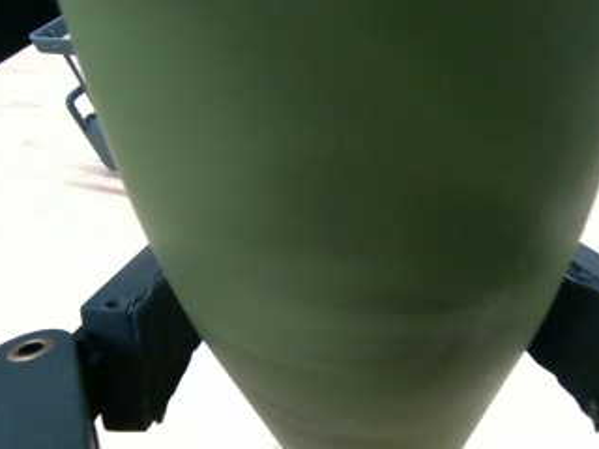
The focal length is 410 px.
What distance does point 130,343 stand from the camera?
69 mm

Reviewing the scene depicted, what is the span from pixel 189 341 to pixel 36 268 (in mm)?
236

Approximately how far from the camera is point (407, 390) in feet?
0.213

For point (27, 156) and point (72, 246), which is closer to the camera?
point (72, 246)

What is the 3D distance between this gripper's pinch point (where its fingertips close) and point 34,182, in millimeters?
319

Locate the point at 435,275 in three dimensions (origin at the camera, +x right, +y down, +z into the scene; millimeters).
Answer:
(17, 6, 50)

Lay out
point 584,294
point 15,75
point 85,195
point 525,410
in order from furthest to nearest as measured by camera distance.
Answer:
point 15,75 > point 85,195 > point 525,410 > point 584,294

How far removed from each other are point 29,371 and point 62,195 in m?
0.296

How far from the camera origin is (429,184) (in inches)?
1.69

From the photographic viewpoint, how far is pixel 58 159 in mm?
351

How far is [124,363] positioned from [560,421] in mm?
179

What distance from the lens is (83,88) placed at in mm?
297

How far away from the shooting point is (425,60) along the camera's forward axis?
36 millimetres

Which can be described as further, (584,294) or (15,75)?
(15,75)

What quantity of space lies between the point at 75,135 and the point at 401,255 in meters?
0.396

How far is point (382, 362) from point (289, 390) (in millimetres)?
18

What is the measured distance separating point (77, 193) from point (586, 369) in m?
0.333

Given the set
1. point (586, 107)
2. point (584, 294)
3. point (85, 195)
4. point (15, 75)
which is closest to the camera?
point (586, 107)

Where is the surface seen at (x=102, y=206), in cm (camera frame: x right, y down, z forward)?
(-14.2, -1.3, 30.3)

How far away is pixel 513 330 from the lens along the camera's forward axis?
6.2cm

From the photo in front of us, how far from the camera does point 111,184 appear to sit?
1.047 ft

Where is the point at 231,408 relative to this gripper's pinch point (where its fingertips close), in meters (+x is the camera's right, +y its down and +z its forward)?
(-0.047, 0.079, 0.079)

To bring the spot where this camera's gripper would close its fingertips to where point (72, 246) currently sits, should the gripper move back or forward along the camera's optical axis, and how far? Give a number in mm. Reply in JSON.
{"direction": "forward", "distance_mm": 168}

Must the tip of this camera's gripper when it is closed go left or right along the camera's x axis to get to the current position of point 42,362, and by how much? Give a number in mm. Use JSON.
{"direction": "left", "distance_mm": 54}

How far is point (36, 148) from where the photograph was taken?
1.206ft

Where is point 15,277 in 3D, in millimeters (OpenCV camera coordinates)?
(-179, 34, 267)

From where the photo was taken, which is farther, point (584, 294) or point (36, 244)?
point (36, 244)
